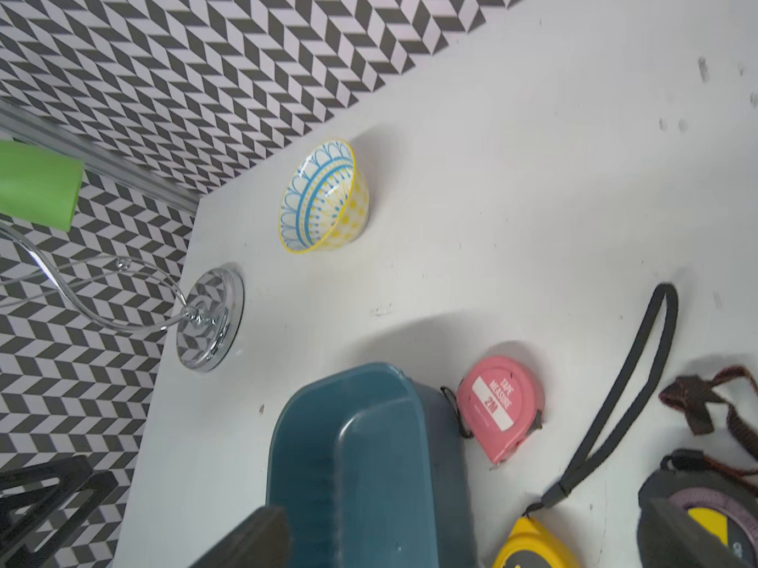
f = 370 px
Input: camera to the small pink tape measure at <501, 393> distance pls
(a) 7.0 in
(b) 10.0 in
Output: b
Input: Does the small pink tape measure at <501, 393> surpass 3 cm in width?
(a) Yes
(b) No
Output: a
